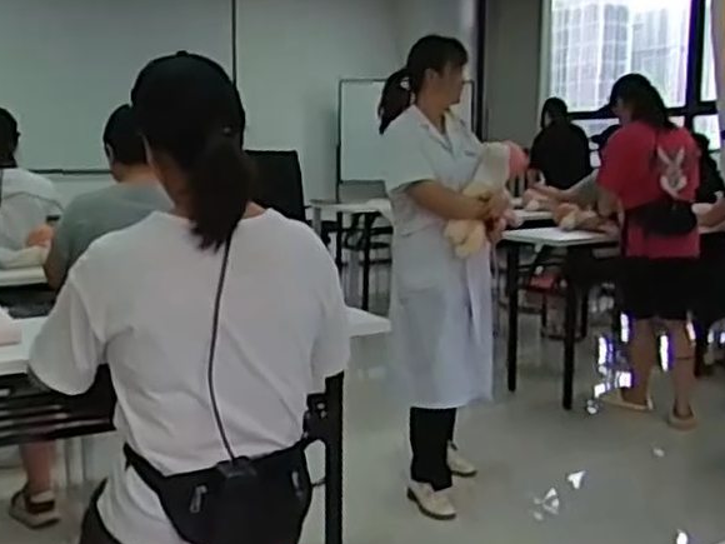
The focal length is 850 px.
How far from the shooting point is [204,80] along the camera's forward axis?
1283 mm

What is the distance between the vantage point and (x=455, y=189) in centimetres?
252.0

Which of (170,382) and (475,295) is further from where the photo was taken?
(475,295)

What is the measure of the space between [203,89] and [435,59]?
1.438 meters

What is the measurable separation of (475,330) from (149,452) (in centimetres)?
143.1

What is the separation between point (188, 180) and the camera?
1.267m

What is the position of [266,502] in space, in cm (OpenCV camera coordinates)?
(-14.5, 34.8, 129.0)

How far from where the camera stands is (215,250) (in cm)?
124.0

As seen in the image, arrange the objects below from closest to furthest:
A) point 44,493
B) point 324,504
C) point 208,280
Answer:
1. point 208,280
2. point 324,504
3. point 44,493

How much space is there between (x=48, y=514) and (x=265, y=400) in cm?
148.3

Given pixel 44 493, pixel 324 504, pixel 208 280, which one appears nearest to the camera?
pixel 208 280

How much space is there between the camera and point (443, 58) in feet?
8.493

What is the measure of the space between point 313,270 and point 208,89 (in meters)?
0.321

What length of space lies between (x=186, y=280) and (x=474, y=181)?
148.3 cm

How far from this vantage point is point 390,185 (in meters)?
2.560

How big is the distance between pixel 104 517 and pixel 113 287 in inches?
14.34

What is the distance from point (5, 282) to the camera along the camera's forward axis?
8.512 ft

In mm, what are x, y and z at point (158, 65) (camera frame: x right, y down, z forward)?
(-307, -310, 1279)

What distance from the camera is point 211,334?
1228 millimetres

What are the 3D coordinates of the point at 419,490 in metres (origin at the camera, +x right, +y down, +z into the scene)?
(0.172, 0.661, 2.586)

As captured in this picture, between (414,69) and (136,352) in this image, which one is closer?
(136,352)

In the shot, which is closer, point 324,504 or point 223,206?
point 223,206

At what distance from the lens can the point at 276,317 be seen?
4.247 ft
